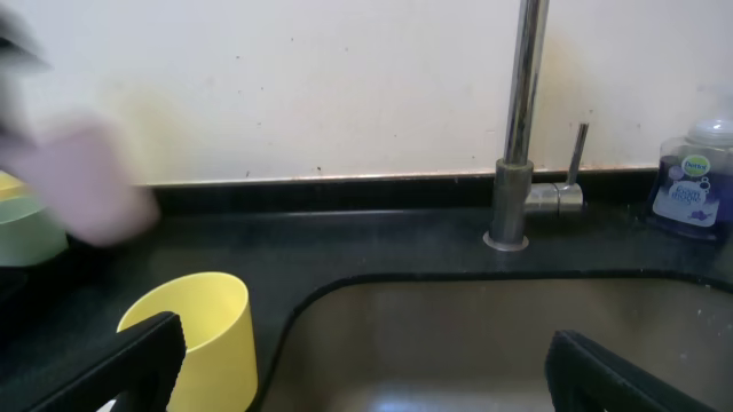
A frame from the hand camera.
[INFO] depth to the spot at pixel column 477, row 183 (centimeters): 48.5
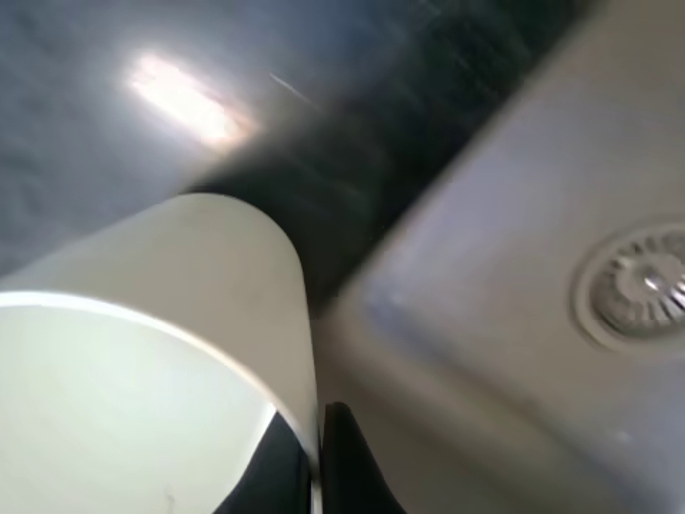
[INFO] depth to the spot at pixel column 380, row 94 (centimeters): 12.9
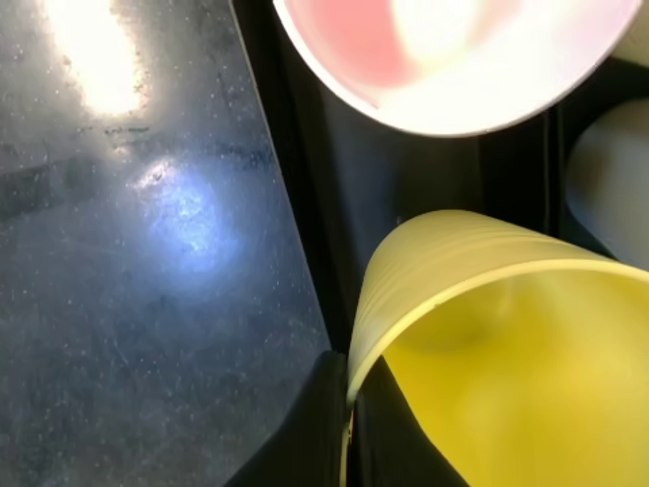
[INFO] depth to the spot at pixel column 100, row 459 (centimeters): 23.1
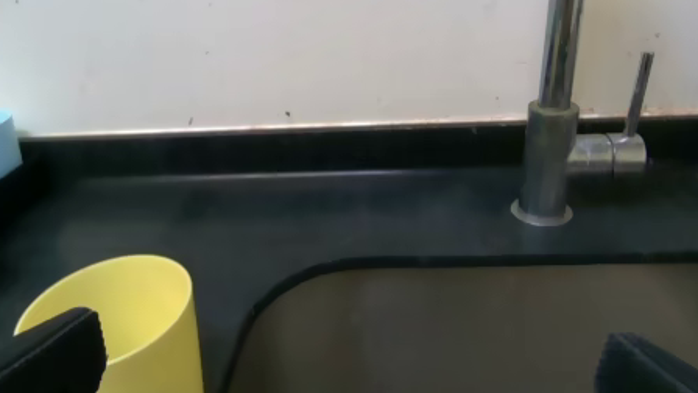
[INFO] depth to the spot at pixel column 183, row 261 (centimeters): 39.8
